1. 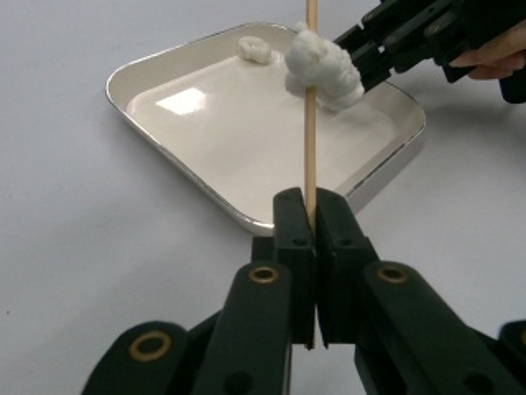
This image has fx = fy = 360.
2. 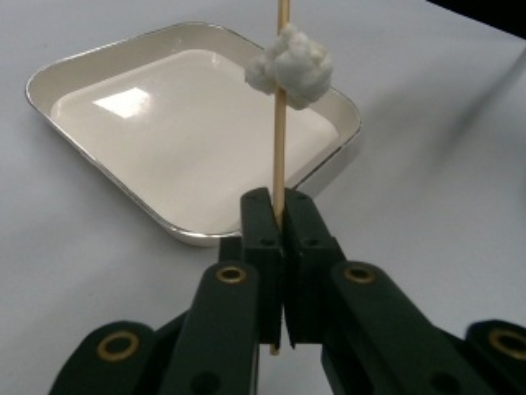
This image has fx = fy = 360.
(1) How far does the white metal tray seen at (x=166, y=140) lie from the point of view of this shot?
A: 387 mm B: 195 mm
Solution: B
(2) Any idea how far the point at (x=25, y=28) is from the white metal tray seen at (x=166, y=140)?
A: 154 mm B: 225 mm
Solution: A
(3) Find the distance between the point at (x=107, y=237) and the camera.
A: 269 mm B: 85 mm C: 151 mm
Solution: C
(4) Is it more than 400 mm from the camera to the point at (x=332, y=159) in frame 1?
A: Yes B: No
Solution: B
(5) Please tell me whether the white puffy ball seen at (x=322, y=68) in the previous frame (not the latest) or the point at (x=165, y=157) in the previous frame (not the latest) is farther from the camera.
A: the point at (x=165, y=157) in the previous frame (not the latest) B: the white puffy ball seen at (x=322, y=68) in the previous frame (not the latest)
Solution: A
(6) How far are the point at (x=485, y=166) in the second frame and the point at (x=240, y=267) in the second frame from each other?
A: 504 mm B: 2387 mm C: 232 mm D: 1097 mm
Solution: C
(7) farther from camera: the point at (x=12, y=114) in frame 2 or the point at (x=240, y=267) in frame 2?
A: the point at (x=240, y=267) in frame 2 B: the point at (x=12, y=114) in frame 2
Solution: B
